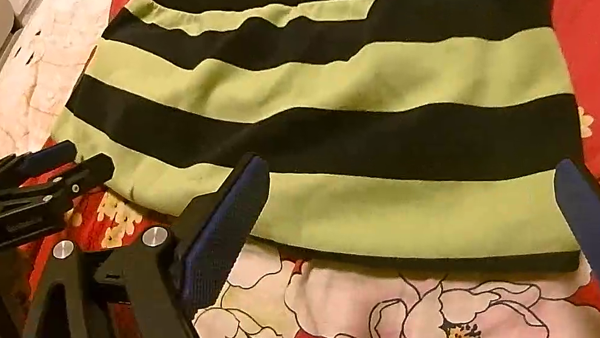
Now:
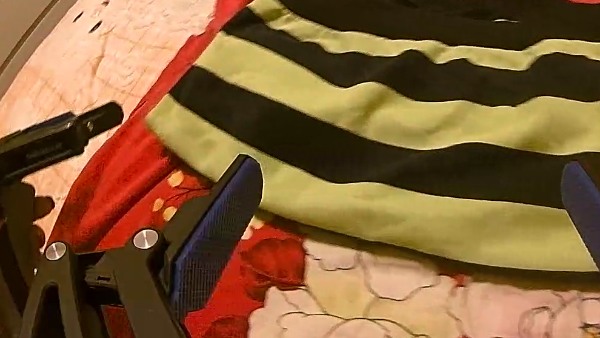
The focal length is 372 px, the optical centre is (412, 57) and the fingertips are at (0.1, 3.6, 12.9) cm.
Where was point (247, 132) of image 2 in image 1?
[117, 129]
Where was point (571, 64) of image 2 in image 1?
[419, 1]
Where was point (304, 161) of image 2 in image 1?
[159, 149]
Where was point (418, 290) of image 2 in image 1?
[262, 278]
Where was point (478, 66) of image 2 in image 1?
[315, 22]
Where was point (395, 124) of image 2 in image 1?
[231, 98]
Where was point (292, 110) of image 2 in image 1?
[147, 101]
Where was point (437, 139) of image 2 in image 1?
[268, 109]
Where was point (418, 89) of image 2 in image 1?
[258, 58]
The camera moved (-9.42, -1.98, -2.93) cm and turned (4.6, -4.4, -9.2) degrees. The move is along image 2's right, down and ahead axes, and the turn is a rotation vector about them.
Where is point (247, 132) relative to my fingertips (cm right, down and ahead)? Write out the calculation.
Match in image 1: (117, 129)
Lens distortion: too large to triangulate
Depth by eye ≈ 26.0 cm
Right of the camera ≈ -12.5 cm
Down from the camera ≈ 5.7 cm
Offset = (right, down, depth) - fingertips = (-12.5, 5.7, 26.0) - (0.1, 3.6, 12.9) = (-12.6, 2.1, 13.1) cm
Would the fingertips close on that exact spot? no
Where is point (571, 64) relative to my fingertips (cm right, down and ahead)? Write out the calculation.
Match in image 1: (419, 1)
Lens distortion: too large to triangulate
Depth by eye ≈ 25.7 cm
Right of the camera ≈ 11.8 cm
Down from the camera ≈ 0.5 cm
Offset = (right, down, depth) - fingertips = (11.8, 0.5, 25.7) - (0.1, 3.6, 12.9) = (11.7, -3.1, 12.8) cm
Would the fingertips close on that exact spot? no
